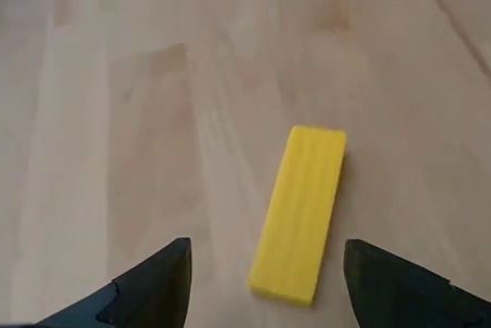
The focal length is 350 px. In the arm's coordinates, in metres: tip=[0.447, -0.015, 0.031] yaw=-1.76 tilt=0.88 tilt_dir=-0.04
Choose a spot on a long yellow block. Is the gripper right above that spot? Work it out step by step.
Long yellow block: at (301, 211)
Going straight down, the gripper lands at: (276, 277)
Offset right in the image ≈ 0.010 m
Offset up in the image ≈ 0.025 m
Image right, in the arm's axes = (cos(yaw), sin(yaw)) = (cos(-1.76), sin(-1.76)) = (-0.188, -0.982)
Image up, in the arm's axes = (-sin(yaw), cos(yaw)) = (0.982, -0.188)
Move = offset right × image right + offset up × image up = 0.010 × (-0.188, -0.982) + 0.025 × (0.982, -0.188) = (0.023, -0.015) m
Target = tip + move = (0.447, -0.015) + (0.023, -0.015) = (0.470, -0.030) m
Length of the move = √(0.023² + (-0.015)²) = 0.027 m
Lined up (within 0.02 m)? 0.027 ≥ 0.02, so no
